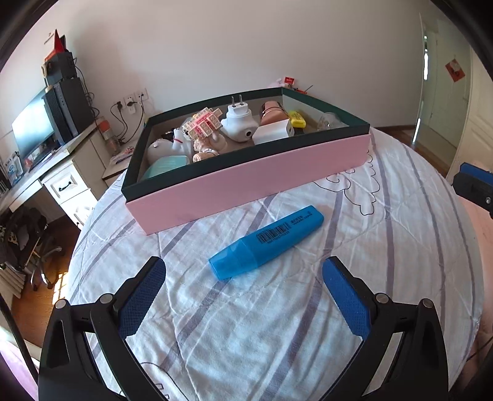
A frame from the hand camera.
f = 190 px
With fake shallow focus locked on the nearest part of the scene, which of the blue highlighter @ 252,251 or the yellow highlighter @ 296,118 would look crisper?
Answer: The blue highlighter.
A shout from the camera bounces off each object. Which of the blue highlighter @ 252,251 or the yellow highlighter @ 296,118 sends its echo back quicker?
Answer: The blue highlighter.
